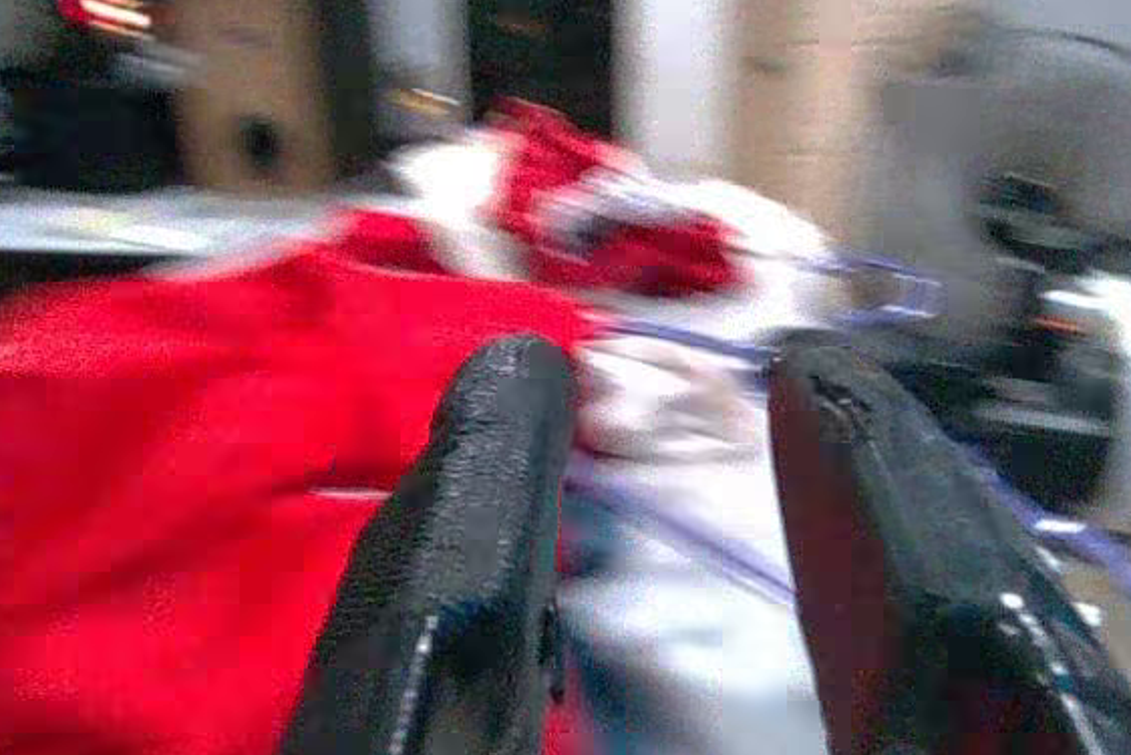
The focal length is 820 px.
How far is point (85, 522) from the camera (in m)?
0.23
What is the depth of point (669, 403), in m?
0.48
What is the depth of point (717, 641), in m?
0.35
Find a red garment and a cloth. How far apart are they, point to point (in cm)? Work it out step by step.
Red garment: at (147, 554), depth ≈ 23.0 cm
Cloth: at (596, 224), depth ≈ 76.2 cm
Offset across the image ≈ 19.9 cm
Depth offset = 76.2 - 23.0 = 53.2 cm
Straight-line distance = √(offset across the image² + depth offset²) = √(19.9² + 53.2²) = 56.8 cm
